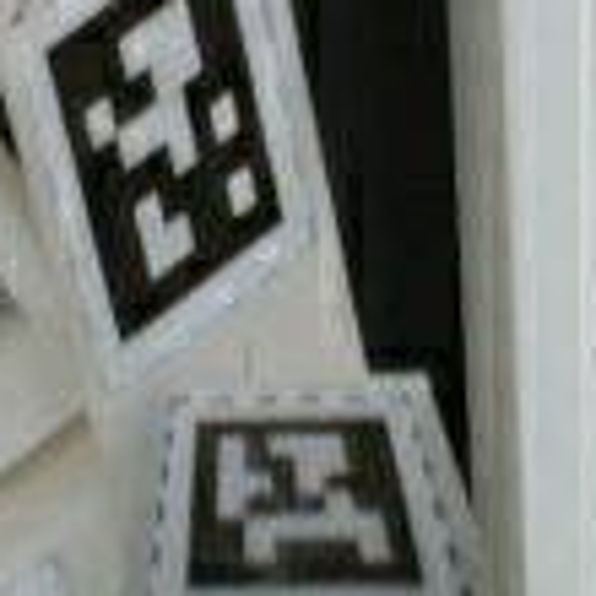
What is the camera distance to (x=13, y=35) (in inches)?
3.44

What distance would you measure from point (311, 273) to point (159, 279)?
0.02 m

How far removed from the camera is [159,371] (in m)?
0.10

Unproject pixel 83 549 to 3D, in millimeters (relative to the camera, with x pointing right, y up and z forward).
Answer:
(-24, -16, 96)

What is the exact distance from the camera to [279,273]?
0.10 meters

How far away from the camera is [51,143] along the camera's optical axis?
89 mm

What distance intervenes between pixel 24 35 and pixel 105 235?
15mm

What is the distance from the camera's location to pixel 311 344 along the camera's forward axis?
3.88 inches

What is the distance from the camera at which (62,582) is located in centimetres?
9.6

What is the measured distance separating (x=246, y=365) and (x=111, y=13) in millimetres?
27

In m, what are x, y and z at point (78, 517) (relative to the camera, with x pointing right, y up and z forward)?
(-0.025, -0.014, 0.096)

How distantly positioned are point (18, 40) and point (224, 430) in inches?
1.27

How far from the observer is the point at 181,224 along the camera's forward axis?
0.09 metres

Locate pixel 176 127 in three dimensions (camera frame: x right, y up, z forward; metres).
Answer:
(-0.013, 0.010, 0.092)

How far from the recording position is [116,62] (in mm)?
90

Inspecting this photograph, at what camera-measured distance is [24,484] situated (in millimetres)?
99
